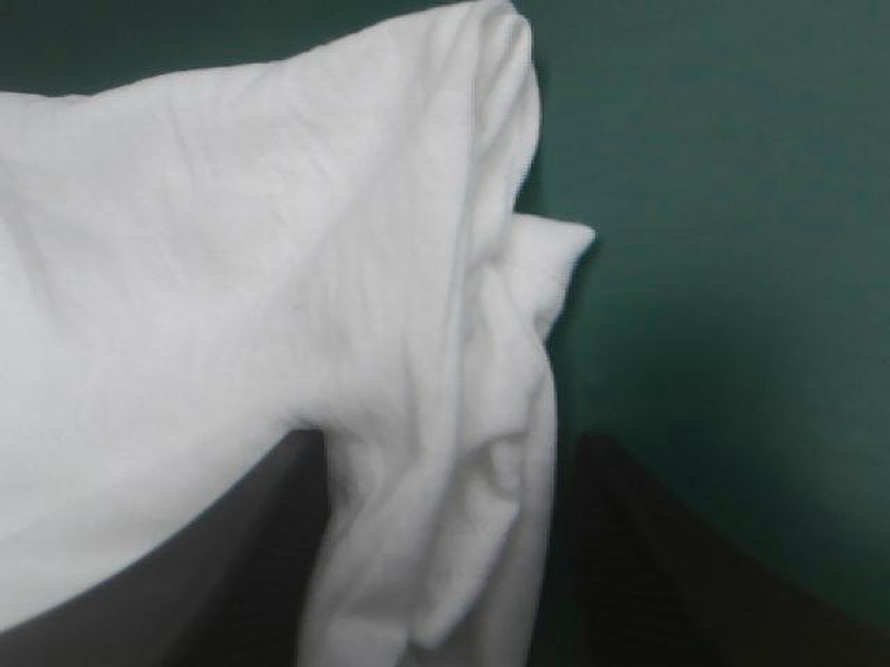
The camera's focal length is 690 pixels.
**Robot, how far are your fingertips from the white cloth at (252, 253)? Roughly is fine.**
Estimated at 6 centimetres.

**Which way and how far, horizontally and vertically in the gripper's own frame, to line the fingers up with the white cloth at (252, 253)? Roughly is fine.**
The sideways and vertical offset from the gripper's axis to the white cloth at (252, 253) is 4 centimetres to the left and 3 centimetres up.

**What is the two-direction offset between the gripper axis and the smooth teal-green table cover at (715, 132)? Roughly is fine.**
Go 4 centimetres to the right and 6 centimetres up.

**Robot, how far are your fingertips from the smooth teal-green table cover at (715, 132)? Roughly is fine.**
Estimated at 8 centimetres.

